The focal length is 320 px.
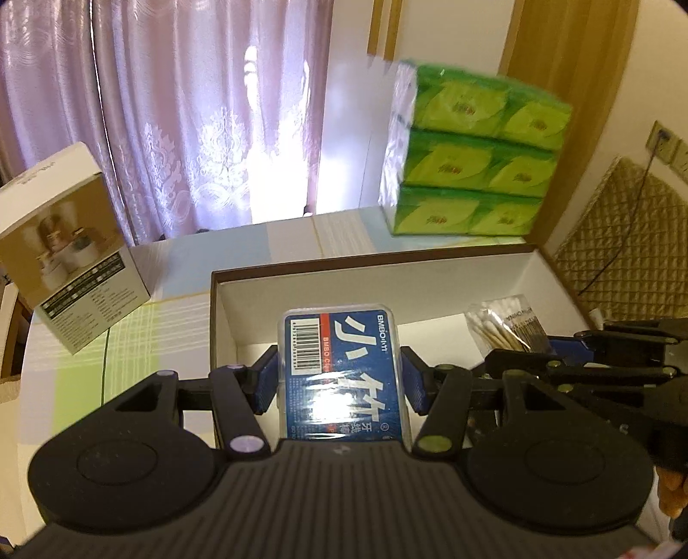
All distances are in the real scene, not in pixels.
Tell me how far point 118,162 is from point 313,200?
0.864 meters

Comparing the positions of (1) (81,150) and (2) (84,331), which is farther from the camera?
(2) (84,331)

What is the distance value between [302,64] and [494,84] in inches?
34.96

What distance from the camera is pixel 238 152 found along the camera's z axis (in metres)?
1.164

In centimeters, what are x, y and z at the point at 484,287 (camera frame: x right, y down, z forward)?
(16.8, 1.5, 35.1)

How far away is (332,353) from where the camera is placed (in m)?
0.133

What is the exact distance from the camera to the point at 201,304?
1.169 ft

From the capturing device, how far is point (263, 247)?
43.2cm

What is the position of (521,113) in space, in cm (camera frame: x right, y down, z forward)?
(24.9, -22.3, 35.1)

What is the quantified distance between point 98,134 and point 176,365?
3.416 ft

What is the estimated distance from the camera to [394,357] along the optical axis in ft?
0.430

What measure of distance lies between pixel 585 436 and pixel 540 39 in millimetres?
604

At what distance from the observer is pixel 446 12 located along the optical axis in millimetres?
448

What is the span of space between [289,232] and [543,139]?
0.410m

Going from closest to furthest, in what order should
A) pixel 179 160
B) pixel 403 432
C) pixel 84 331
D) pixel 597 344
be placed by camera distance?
pixel 403 432
pixel 597 344
pixel 84 331
pixel 179 160

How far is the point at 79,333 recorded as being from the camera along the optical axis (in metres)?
0.271

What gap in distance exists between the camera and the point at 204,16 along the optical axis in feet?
2.417

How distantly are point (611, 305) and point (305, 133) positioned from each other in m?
1.209

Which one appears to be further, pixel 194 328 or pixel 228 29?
pixel 228 29

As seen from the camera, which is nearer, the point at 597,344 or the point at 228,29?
the point at 597,344

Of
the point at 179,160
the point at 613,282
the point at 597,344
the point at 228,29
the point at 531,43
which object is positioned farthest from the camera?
the point at 179,160

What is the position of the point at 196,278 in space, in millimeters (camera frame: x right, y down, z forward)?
(-185, 5, 381)

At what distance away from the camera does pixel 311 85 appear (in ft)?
3.398
